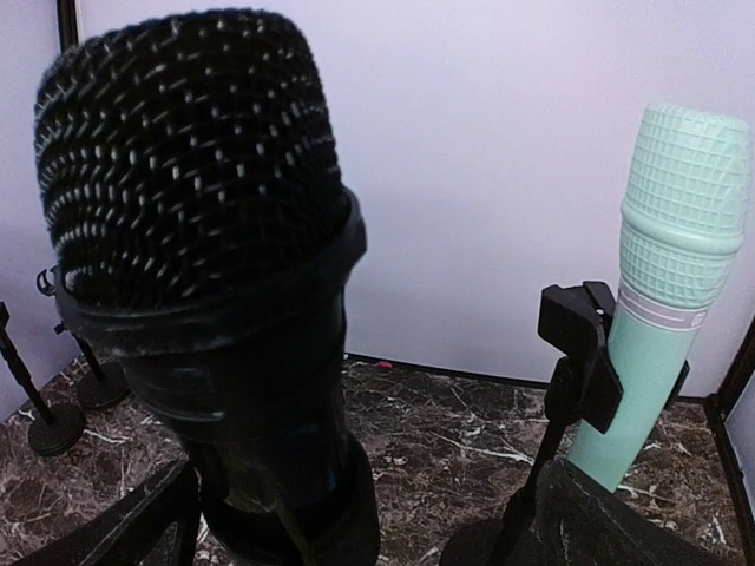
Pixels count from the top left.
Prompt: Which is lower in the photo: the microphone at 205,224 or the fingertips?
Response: The fingertips are lower in the photo.

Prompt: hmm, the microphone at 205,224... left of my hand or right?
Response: The answer is left.

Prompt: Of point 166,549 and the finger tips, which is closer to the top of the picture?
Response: The finger tips are closer to the top edge than point 166,549.

